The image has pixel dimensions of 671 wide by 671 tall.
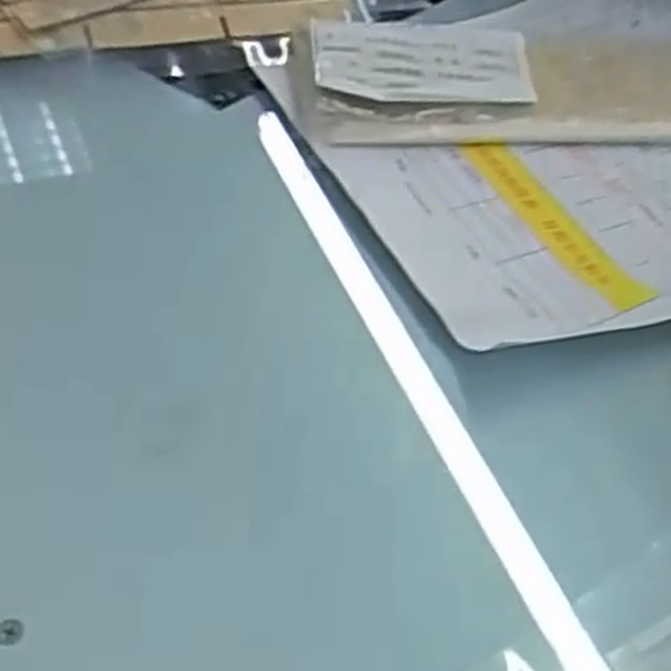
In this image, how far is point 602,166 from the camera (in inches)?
16.56

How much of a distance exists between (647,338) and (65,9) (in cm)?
28.3

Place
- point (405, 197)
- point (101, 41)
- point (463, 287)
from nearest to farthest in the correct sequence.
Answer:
point (463, 287), point (405, 197), point (101, 41)

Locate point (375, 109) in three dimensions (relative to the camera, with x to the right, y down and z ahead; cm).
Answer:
(1.7, -9.5, 41.2)

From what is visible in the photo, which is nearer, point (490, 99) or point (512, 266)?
point (512, 266)

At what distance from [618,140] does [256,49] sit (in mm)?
168

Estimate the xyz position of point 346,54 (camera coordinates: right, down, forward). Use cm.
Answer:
(0.5, -12.2, 42.7)

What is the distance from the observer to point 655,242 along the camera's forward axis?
1.316 feet

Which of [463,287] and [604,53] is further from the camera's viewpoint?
[604,53]

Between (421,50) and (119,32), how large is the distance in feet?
0.446

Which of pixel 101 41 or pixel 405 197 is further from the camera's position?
pixel 101 41

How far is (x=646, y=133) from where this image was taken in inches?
17.03

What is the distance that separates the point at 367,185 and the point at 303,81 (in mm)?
60

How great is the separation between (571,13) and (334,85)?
0.507ft

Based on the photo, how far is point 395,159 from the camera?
0.413 metres

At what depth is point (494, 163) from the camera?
41.8 centimetres

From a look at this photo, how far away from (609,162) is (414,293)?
126 millimetres

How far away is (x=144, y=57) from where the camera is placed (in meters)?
0.431

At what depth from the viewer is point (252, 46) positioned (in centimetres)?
44.6

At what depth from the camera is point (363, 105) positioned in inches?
16.18

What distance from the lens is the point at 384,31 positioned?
446 millimetres

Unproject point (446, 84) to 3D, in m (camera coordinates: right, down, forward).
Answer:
(0.048, -0.109, 0.426)

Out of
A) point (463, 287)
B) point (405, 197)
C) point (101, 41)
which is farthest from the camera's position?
point (101, 41)
